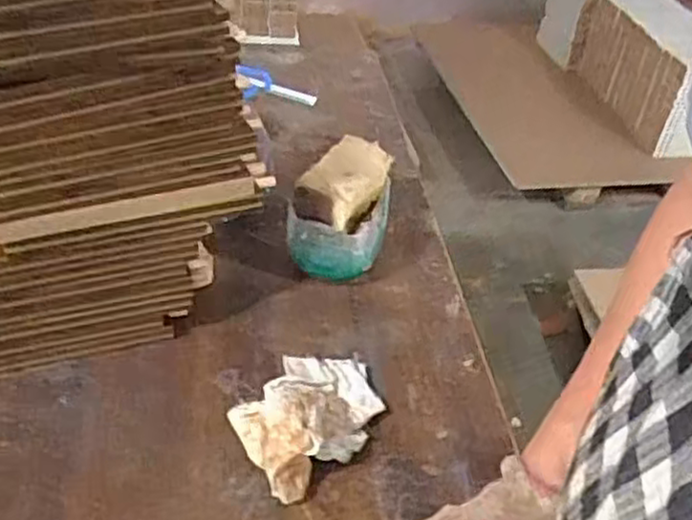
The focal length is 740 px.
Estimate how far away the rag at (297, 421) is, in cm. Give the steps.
Edge pixels: (250, 461), (365, 364)
Actual span ≈ 10.5 cm
Apparent span = √((365 - 250)² + (461 - 364)²) = 150 px
Depth = focal length · actual span / apparent span = 740 · 10.5 / 150 = 51.8 cm
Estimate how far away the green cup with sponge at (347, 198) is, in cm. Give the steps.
Edge pixels: (346, 134), (345, 280)
Actual span ≈ 13.0 cm
Apparent span = √((346 - 345)² + (280 - 134)²) = 146 px
Depth = focal length · actual span / apparent span = 740 · 13.0 / 146 = 65.9 cm
